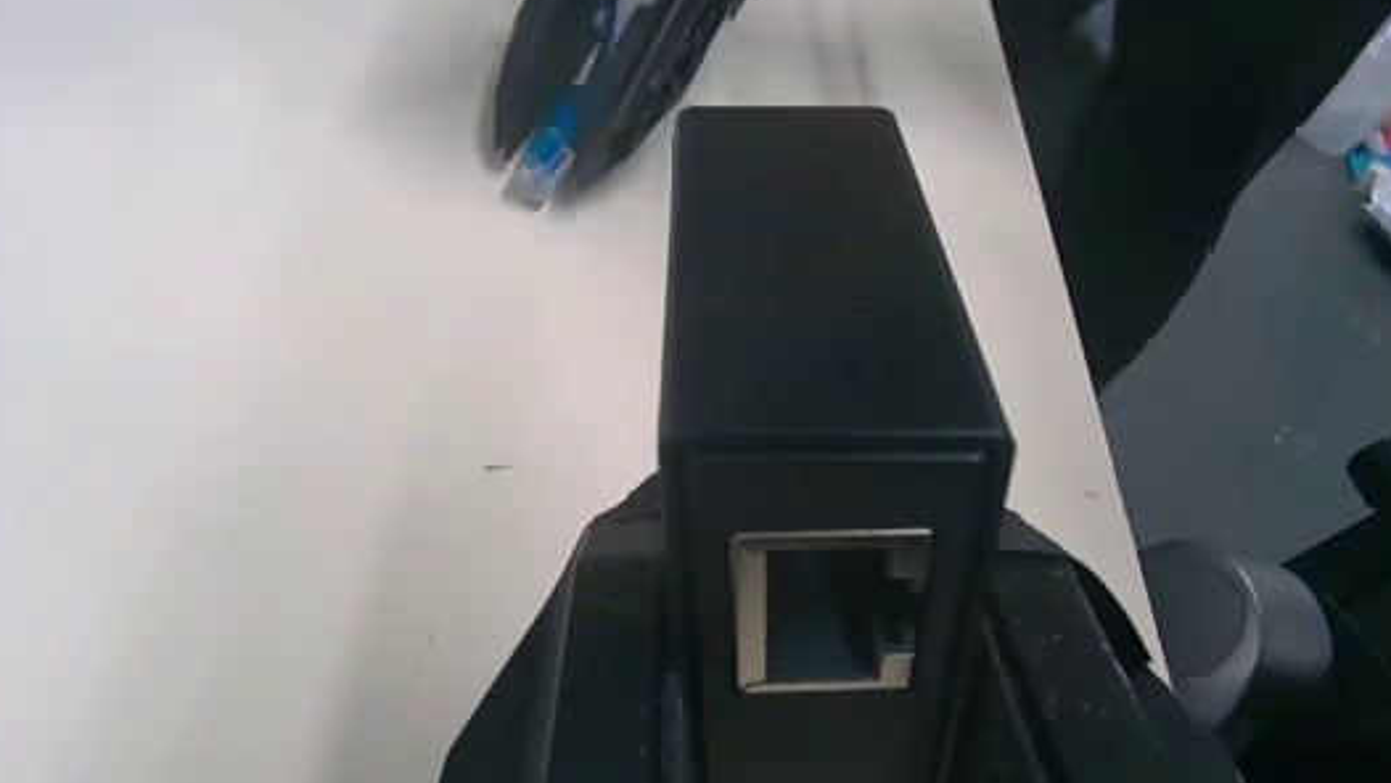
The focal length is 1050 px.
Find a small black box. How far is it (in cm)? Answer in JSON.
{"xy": [836, 435], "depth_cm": 6.2}
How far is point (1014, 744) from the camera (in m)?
0.063
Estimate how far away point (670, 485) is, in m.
0.064
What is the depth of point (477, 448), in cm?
23.4
